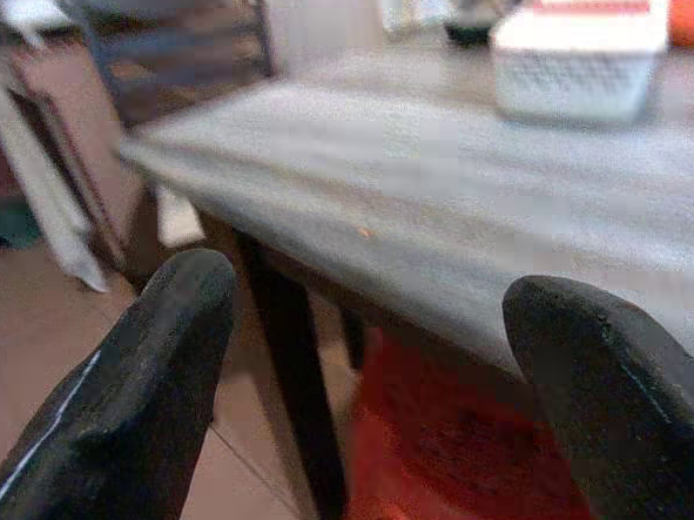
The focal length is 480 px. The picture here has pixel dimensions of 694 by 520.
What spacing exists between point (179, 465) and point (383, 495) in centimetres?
43.3

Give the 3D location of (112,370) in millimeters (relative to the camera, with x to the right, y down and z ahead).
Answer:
(-31, 15, 63)

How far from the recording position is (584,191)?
9.37 inches

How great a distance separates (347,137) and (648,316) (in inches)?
10.87

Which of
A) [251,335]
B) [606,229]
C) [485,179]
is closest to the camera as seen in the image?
[606,229]

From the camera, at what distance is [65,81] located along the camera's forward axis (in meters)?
0.96

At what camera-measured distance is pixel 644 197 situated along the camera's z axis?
0.23 metres

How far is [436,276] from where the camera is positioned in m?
0.20

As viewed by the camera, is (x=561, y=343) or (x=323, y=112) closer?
(x=561, y=343)

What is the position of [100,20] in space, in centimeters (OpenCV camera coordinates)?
(-47.9, -46.5, 91.5)

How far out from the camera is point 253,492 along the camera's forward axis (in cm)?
90.0

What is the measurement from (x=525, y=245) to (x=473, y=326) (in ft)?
0.17

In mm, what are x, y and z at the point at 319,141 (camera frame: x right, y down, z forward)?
(-19, -82, 331)

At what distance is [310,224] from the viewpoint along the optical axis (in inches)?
9.66

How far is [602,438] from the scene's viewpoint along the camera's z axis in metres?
0.07

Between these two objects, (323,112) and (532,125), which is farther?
(323,112)

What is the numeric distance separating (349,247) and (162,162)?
186 mm

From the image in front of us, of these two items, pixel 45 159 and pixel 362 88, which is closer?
pixel 362 88

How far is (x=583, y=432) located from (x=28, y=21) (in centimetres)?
116.6

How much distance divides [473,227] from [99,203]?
44.73 inches

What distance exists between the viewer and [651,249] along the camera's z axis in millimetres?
196

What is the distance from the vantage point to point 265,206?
0.27m

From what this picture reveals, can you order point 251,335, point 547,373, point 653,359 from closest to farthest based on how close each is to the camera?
1. point 653,359
2. point 547,373
3. point 251,335
